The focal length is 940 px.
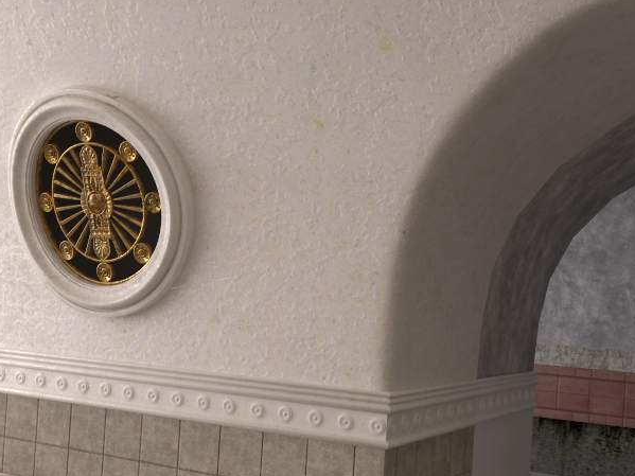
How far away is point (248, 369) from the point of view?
4.65 m

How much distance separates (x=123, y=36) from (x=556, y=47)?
2.01m

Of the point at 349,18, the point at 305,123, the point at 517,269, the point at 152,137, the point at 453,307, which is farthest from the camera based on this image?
the point at 517,269

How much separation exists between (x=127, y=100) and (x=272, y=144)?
824 mm

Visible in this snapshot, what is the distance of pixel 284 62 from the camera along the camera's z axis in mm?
4211

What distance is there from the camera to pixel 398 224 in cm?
422

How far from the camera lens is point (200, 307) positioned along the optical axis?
478cm

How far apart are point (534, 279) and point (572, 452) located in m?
6.42

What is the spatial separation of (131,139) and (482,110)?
1.75 metres

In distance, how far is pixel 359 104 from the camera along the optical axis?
414cm

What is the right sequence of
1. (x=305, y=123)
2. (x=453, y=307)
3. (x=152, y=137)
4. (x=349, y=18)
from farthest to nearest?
(x=453, y=307), (x=152, y=137), (x=305, y=123), (x=349, y=18)

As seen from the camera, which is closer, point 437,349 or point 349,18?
point 349,18

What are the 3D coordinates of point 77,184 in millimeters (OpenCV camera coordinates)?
(-1286, -285, 5005)

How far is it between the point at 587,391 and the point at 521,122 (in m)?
8.21

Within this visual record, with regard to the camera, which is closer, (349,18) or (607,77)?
(349,18)

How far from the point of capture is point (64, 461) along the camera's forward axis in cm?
515

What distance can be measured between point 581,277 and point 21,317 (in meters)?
8.18

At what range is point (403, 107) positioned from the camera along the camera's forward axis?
4059 millimetres

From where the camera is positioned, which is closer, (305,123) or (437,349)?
(305,123)

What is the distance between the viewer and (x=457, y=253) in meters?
4.87

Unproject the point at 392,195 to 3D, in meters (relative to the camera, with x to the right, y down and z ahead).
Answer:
(0.33, -0.19, 4.21)

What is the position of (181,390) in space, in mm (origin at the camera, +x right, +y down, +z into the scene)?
(-704, 792, 4819)

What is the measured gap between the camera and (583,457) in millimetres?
11899
